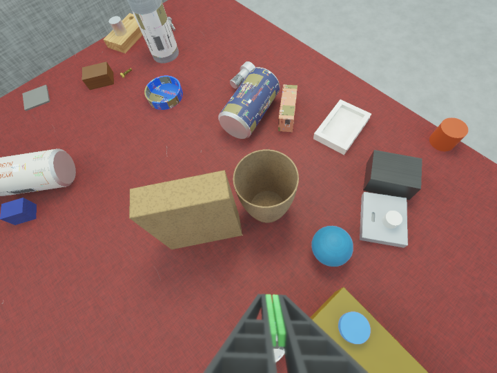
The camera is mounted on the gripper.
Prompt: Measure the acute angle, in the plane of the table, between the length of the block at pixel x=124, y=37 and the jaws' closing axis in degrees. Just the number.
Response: 64

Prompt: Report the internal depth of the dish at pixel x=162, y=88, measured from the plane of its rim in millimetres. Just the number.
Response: 18

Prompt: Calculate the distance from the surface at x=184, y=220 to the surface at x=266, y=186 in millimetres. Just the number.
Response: 165

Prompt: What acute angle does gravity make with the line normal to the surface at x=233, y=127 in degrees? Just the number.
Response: 90

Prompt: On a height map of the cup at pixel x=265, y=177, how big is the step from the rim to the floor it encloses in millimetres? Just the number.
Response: 101

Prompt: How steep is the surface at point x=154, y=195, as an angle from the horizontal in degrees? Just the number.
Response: 0

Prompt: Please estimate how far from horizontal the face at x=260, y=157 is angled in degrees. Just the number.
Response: 88

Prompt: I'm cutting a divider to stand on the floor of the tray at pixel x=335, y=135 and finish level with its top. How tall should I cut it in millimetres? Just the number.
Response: 8

